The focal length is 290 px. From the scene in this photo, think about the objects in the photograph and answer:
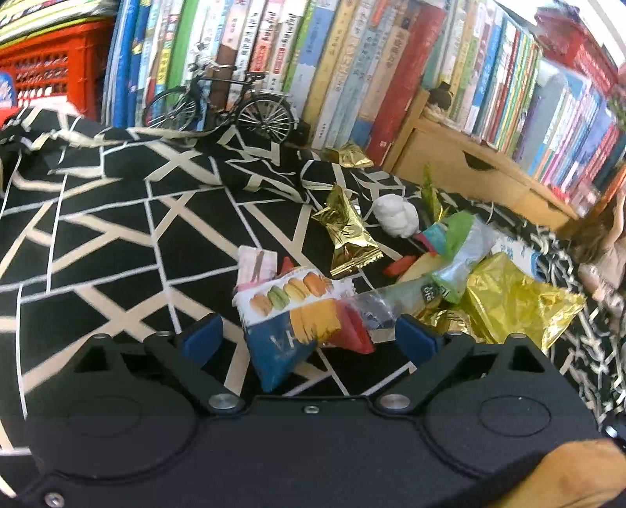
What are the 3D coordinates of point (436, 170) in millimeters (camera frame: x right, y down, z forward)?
(166, -100, 357)

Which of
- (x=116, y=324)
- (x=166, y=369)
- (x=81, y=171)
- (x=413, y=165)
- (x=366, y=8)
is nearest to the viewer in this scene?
(x=166, y=369)

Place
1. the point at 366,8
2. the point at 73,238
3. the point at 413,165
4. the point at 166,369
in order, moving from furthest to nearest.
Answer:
the point at 413,165 → the point at 366,8 → the point at 73,238 → the point at 166,369

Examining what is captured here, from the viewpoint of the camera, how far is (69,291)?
0.14 meters

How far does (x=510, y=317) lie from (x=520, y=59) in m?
0.39

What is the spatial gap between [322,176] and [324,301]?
0.463ft

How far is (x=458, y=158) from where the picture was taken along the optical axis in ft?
1.14

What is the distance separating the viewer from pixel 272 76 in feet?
0.98

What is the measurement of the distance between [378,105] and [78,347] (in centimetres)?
37.9

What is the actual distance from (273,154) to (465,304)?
0.785 feet

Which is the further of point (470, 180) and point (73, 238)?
point (470, 180)

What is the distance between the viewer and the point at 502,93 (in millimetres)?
340

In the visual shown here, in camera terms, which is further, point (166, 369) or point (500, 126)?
point (500, 126)

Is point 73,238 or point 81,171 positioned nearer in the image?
point 73,238

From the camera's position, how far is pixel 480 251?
0.749ft

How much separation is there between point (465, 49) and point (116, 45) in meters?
0.43

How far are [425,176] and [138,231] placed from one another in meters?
0.30

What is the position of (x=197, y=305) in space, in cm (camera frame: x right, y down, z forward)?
(-6.9, 3.6, 16.7)

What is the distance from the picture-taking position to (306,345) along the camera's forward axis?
5.56 inches

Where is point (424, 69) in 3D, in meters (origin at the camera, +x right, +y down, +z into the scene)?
(0.128, -0.200, 0.273)

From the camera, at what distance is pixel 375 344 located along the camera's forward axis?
18.5 cm

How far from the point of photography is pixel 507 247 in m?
0.33

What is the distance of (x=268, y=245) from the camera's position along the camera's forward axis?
220mm
